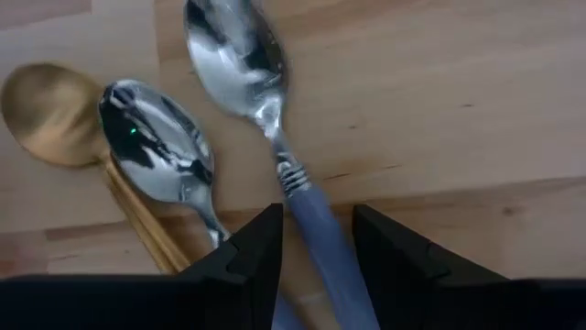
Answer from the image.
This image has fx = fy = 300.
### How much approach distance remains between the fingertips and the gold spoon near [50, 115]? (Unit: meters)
roughly 0.012 m

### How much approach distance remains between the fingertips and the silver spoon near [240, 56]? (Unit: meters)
roughly 0.013 m

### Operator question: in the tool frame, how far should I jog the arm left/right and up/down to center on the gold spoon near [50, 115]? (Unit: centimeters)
10.1 cm to the left and 3.6 cm up

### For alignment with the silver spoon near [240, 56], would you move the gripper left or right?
left

